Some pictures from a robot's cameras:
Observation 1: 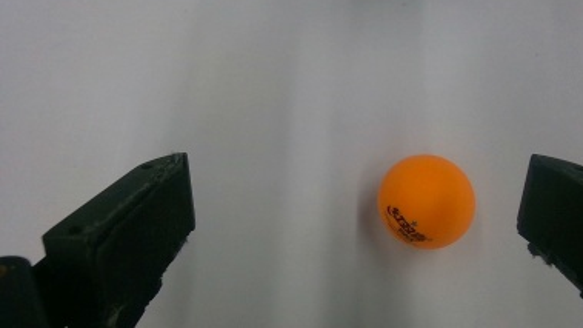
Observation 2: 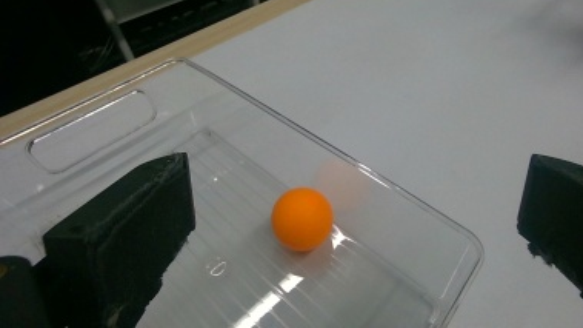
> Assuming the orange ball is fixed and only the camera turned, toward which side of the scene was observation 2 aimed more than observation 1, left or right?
right
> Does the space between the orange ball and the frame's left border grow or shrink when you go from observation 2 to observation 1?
grow
